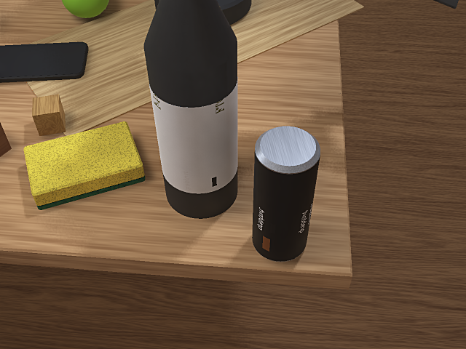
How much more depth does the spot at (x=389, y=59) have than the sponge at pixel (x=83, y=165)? ~1.66 meters
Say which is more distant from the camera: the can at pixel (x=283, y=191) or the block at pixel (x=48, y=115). the block
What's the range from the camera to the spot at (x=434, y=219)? ~1.72 meters
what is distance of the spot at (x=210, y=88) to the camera ~0.45 meters
